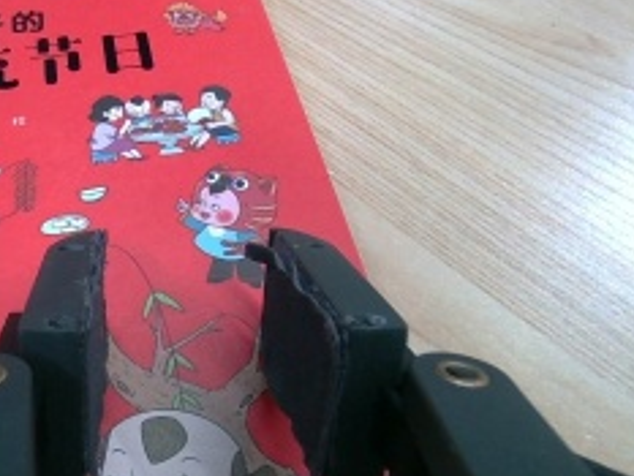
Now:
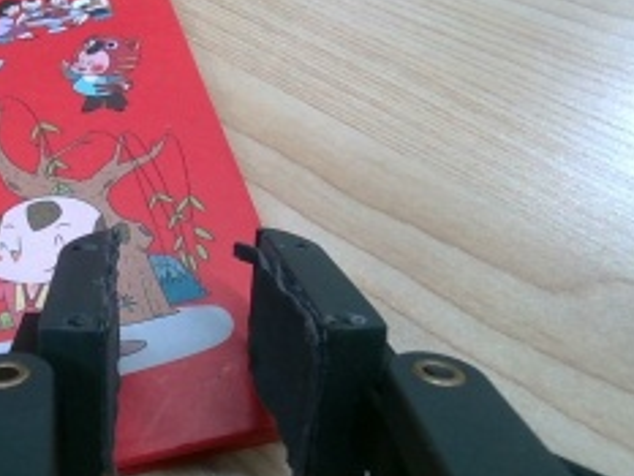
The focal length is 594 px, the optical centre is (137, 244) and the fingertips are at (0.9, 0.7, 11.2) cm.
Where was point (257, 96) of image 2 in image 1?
[411, 265]
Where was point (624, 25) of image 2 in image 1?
out of view
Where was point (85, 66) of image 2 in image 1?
[209, 212]
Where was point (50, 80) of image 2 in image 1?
[165, 226]
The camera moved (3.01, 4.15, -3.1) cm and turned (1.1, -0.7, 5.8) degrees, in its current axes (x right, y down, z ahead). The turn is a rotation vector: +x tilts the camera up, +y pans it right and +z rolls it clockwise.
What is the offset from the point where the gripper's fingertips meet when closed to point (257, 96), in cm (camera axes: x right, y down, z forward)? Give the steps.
Same point in image 1: (411, 265)
Lens distortion: small
With the camera's turn undone = (411, 265) rotated by (-1.1, 0.7, -5.8) degrees = (421, 248)
Shift in x = 421 - 257 = 164 px
Pixels from centre = 421 - 137 = 284 px
Depth = (focal length × move right - pixels from centre × move ahead) / shift = (594 × 3.01 - 284 × (-3.1)) / 164 = (1787.94 - (-880.4)) / 164 = 2668.34 / 164 = 16.3 cm
Right of the camera = (x - centre x) × depth / focal length = (257 - 137) × 16.3 / 594 = 3.3 cm
Down from the camera = (y - centre y) × depth / focal length = (96 - 244) × 16.3 / 594 = -4.1 cm
Offset = (right, down, depth) - fingertips = (3.3, -4.1, 16.3) - (0.9, 0.7, 11.2) = (2.4, -4.8, 5.1) cm
Is that point where the fingertips would close? no
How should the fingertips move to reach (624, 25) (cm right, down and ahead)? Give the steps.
Same point in image 1: out of view, so can't triangulate
Estimated depth ≈ 16.3 cm
Right of the camera ≈ 13.5 cm
Down from the camera ≈ -6.1 cm
Offset = (right, down, depth) - fingertips = (13.5, -6.1, 16.3) - (0.9, 0.7, 11.2) = (12.6, -6.8, 5.1) cm
Is that point where the fingertips would close? no
